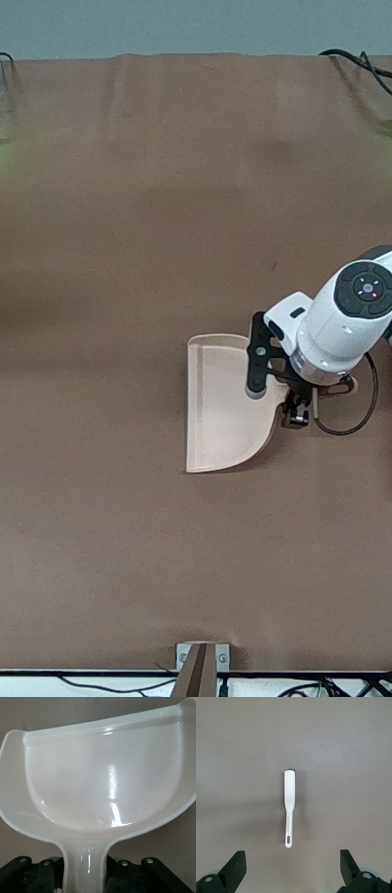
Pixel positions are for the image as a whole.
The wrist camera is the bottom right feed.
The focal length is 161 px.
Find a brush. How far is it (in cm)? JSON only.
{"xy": [289, 798], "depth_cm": 57.6}
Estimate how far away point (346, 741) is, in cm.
58.7
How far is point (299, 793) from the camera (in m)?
0.616
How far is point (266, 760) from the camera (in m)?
0.599
